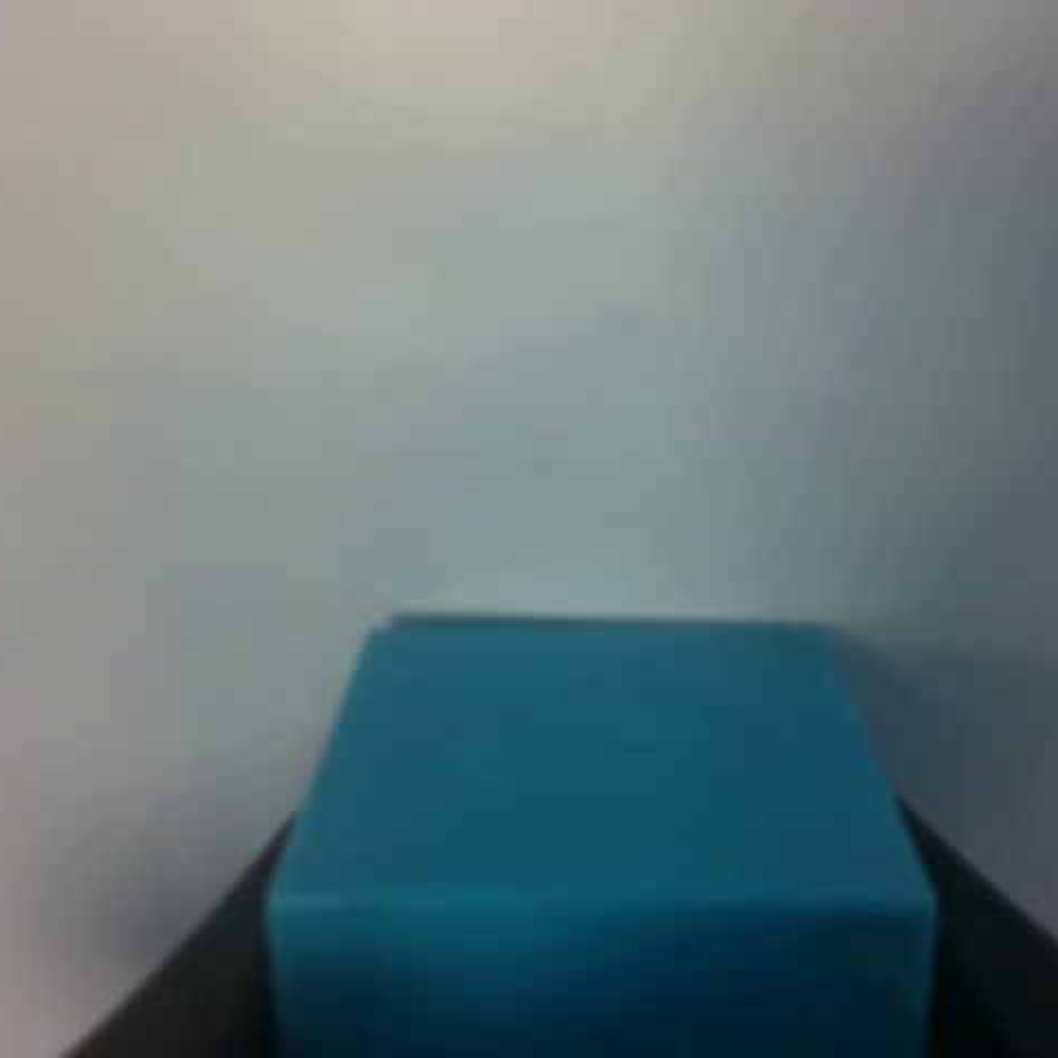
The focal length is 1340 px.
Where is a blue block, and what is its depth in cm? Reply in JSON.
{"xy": [600, 840], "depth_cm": 10.3}
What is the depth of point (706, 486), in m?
0.13
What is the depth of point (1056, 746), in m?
0.13
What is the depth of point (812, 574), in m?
0.13
